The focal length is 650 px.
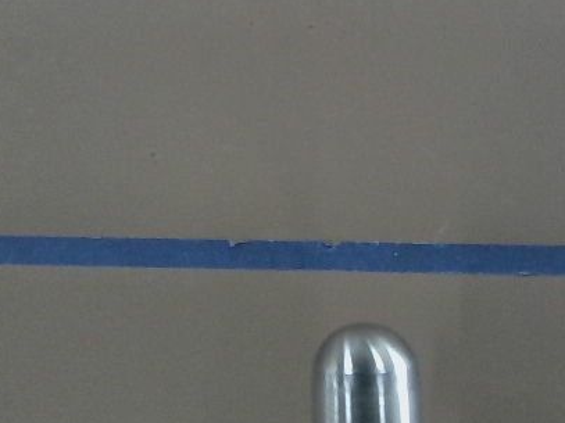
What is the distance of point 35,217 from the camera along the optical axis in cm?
22.8

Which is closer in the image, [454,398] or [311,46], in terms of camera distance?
[454,398]

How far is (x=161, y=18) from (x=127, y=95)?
31mm

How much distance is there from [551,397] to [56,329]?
0.161 metres

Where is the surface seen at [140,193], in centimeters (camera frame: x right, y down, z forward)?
(-4.8, -0.6, 22.5)

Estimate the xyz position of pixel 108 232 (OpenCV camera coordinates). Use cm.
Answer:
(-5.9, 0.7, 22.4)

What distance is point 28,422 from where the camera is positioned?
0.218m

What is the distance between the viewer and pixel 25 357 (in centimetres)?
22.1

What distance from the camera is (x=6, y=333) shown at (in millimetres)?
223

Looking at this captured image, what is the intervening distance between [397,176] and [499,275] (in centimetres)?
4.6

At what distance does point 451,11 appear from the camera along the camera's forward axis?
0.725 ft

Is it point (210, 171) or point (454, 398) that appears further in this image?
point (210, 171)

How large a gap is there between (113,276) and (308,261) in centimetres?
6.6

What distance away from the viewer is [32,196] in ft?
0.753

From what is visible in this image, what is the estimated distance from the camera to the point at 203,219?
0.725 ft

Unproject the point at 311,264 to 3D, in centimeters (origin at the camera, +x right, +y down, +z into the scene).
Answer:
(1.0, 1.7, 21.4)

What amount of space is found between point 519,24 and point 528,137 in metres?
0.041

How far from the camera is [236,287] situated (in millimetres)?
216

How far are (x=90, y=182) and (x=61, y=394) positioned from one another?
0.070 m

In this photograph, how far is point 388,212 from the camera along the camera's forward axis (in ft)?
0.700
